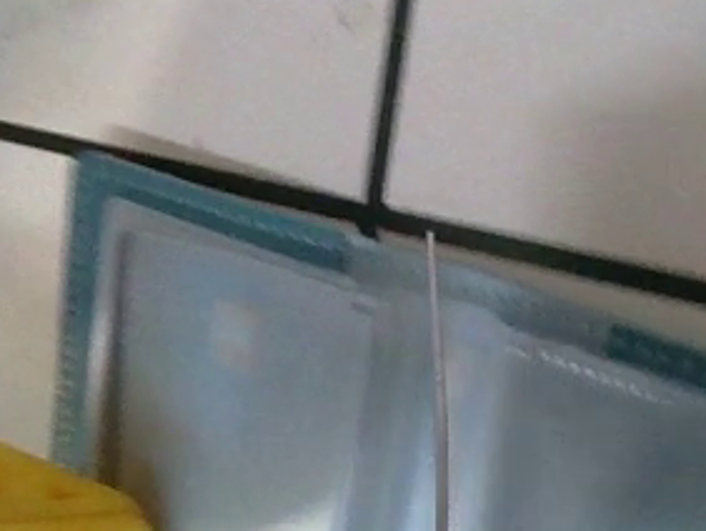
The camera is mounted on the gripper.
**Please report the distance between the lens and pixel (577,131). No need to be exact.**
135 mm

**Which one is more in the foreground, pixel (231,234) or pixel (559,174)?**
pixel (559,174)

**Pixel (441,68): less than 320 mm from camera?**
yes

**Camera distance of pixel (181,429)? No need to be exact.**
168 mm

**Tell me how far into the scene pixel (369,314) sits, measured from the camera. No need to be exact.**
146 mm

**Estimate depth: pixel (11,424). No need to be exact.**
207 mm

